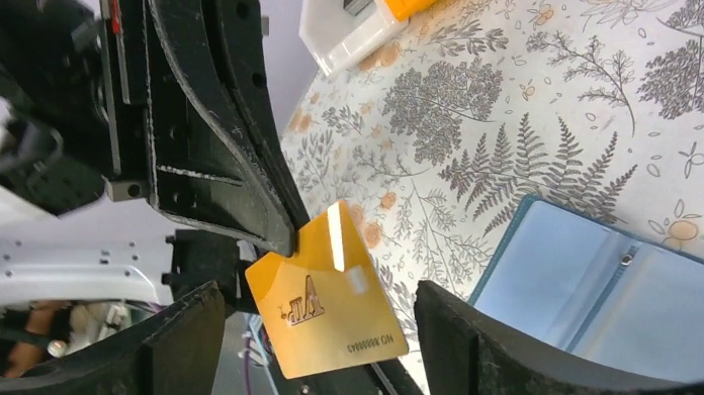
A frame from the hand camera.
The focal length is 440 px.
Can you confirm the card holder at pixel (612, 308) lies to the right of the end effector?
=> Yes
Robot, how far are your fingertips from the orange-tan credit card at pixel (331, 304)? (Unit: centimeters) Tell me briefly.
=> About 1.4 centimeters straight-line.
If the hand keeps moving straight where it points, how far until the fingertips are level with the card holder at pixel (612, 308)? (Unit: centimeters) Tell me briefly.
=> Roughly 4.7 centimeters.
